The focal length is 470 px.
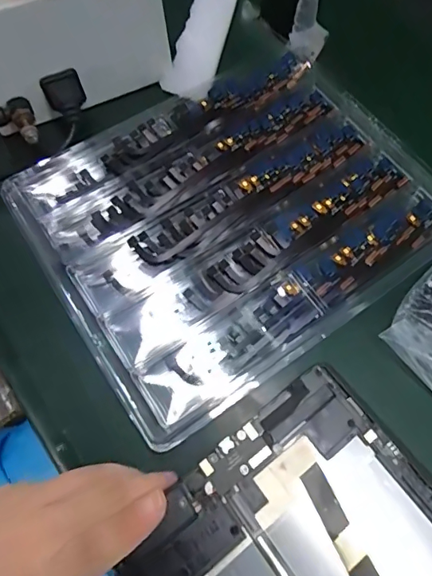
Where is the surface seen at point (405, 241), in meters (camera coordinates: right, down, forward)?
(0.137, -0.034, 0.331)

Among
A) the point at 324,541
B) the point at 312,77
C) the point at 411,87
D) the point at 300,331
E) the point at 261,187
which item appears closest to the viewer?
the point at 324,541

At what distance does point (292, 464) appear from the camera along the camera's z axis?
0.862 ft

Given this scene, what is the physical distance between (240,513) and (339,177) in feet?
0.775

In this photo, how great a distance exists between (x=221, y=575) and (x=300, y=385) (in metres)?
0.104

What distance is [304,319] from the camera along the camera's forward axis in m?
0.309

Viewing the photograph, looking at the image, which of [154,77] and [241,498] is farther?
[154,77]

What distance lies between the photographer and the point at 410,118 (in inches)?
45.06

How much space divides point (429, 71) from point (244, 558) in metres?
1.159

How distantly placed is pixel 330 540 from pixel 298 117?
0.294m

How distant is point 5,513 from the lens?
8.94 inches

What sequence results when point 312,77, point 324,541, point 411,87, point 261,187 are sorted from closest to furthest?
1. point 324,541
2. point 261,187
3. point 312,77
4. point 411,87

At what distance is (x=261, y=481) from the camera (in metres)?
0.261

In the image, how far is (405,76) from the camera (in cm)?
106.4

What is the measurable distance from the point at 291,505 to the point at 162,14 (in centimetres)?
35.9

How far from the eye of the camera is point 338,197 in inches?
13.31

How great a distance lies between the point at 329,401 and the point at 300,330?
0.053 m

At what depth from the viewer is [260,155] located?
351 mm

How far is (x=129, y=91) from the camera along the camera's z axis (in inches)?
15.88

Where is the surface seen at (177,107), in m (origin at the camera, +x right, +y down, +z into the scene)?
(-0.031, -0.146, 0.369)

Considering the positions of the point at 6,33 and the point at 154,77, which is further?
the point at 154,77

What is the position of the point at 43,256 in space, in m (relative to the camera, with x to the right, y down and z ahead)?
(-0.127, -0.024, 0.349)

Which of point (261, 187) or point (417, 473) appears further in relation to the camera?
point (261, 187)
